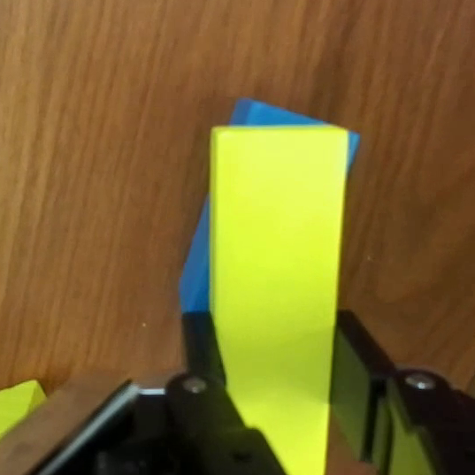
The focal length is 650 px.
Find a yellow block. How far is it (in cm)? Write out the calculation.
Location: (279, 165)
Edges: (210, 297), (336, 304)
Size in pixels = sqrt((336 - 210)**2 + (304 - 297)**2) = 126 px
True size ~ 3.1 cm
Depth = focal length * true size / size in pixels = 650 * 3.1 / 126 = 16.0 cm
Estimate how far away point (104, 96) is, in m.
0.183
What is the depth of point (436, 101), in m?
0.185
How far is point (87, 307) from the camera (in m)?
0.208
